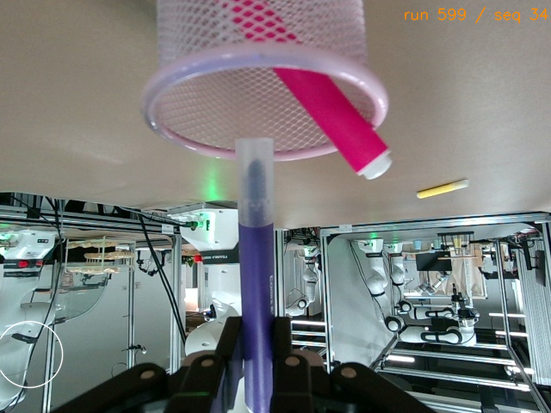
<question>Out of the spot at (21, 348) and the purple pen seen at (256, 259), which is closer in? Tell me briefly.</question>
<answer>The purple pen seen at (256, 259) sits closer.</answer>
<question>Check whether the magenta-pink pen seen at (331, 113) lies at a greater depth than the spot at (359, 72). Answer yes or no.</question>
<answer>Yes</answer>
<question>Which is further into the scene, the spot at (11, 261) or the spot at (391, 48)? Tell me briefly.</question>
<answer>The spot at (11, 261) is the more distant one.</answer>
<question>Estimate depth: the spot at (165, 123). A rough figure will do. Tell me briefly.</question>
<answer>Approximately 13 cm.</answer>
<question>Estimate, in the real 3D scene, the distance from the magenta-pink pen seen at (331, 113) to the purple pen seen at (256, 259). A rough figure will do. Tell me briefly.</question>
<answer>approx 6 cm</answer>
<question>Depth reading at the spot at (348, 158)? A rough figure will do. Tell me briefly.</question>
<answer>About 12 cm.</answer>
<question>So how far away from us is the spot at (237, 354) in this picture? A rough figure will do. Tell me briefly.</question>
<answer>It's 14 cm away.</answer>
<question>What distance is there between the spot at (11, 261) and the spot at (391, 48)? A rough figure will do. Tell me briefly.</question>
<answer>They're about 149 cm apart.</answer>
